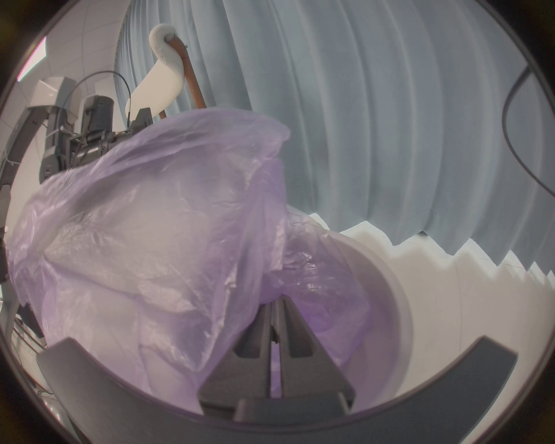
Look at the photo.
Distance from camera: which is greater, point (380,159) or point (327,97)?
point (380,159)
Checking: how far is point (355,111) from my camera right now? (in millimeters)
282
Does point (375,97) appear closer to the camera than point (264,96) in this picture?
yep
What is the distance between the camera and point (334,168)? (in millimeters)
379
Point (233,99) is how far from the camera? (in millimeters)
414
